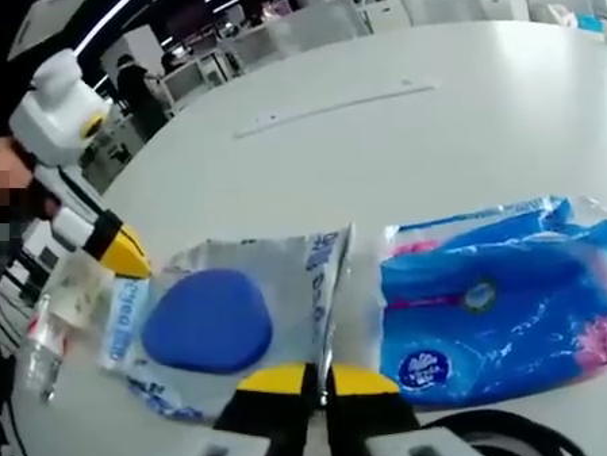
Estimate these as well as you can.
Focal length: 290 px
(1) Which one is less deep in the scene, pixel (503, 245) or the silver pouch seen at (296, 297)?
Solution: pixel (503, 245)
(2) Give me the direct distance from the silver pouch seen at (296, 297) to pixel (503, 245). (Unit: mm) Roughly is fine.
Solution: roughly 108 millimetres
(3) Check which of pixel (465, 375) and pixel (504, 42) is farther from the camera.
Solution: pixel (504, 42)
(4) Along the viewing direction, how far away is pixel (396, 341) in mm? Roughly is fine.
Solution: roughly 115 millimetres
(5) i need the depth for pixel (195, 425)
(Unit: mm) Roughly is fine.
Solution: roughly 128 millimetres
